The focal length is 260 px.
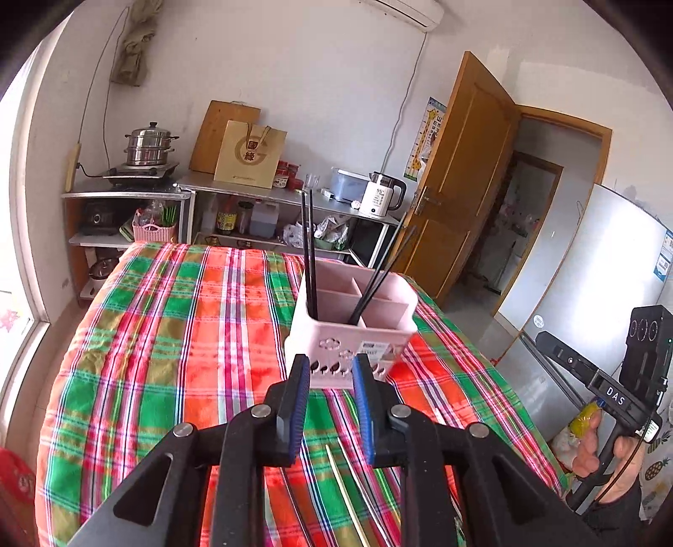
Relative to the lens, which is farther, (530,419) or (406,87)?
(406,87)

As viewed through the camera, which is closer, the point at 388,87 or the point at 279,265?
the point at 279,265

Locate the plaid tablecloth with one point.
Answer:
[168,337]

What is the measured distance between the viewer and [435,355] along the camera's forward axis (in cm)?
46.7

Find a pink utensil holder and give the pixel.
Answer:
(353, 324)

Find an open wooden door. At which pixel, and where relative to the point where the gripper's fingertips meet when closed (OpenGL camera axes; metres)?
(463, 176), offset (0.823, 0.782, -1.238)

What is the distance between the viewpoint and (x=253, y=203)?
4.620 ft

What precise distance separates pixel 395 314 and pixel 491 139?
1727 millimetres

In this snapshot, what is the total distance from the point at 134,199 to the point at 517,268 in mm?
3432

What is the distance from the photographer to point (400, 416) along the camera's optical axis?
0.077 metres

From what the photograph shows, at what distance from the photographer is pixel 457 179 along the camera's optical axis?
1.361m

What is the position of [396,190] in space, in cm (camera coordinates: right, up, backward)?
(33.8, 56.2, -129.2)

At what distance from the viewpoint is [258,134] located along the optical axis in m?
1.048

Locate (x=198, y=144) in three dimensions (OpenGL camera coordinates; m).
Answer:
(-0.764, 0.849, -1.133)

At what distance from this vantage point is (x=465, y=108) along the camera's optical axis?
1.070 meters

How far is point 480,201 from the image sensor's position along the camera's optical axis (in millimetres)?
1573

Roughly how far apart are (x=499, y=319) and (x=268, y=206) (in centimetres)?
276.2

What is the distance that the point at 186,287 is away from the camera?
0.413 meters

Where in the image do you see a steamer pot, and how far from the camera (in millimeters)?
[149,144], 838 millimeters

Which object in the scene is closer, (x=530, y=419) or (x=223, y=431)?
(x=223, y=431)

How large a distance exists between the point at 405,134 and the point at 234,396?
1869 millimetres
